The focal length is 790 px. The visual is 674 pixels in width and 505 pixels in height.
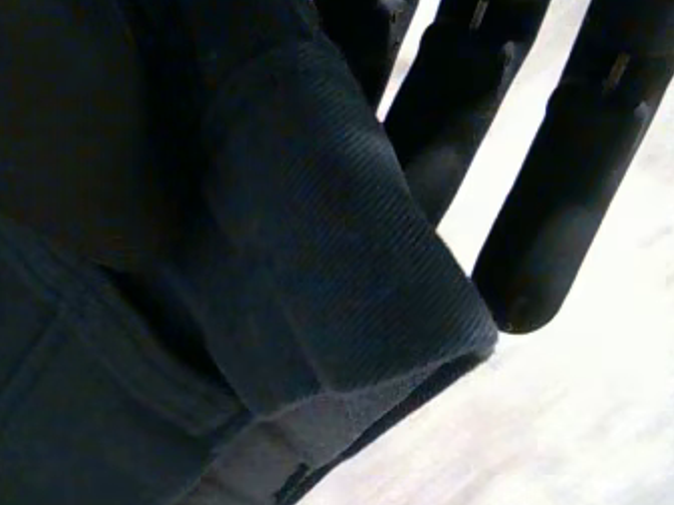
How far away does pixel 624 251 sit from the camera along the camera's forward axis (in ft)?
2.557

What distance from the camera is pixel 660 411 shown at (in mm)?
673

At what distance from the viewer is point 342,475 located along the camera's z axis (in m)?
0.552

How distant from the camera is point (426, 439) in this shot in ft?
1.937

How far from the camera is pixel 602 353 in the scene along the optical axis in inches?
27.26

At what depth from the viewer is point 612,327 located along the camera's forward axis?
2.344 feet

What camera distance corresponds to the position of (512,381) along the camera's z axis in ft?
2.123

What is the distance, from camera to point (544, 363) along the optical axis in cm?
66.8
